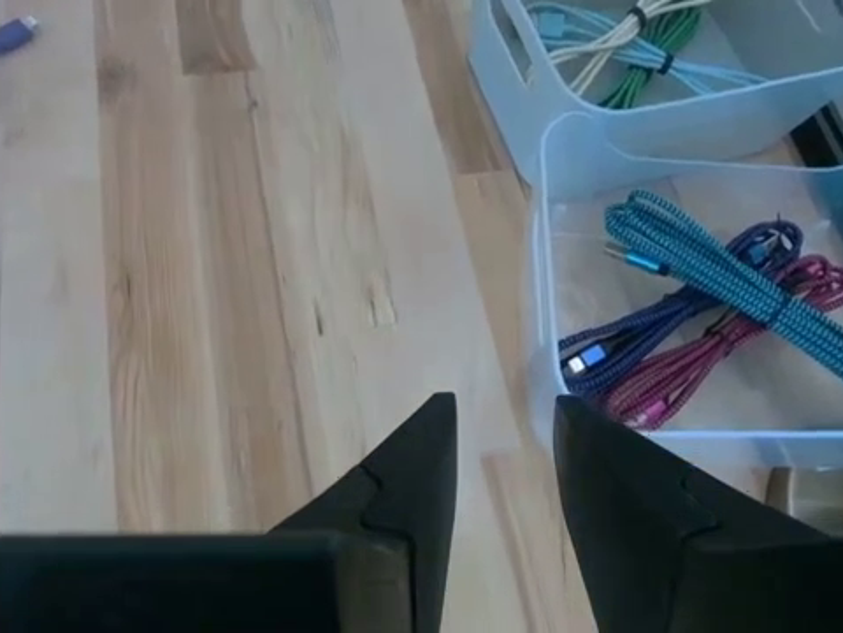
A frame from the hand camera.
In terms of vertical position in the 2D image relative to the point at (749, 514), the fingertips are further up.
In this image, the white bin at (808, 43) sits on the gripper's right.
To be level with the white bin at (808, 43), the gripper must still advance 267 mm.
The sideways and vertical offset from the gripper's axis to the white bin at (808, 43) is 193 mm right and 89 mm up.
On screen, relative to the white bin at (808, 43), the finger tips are lower.
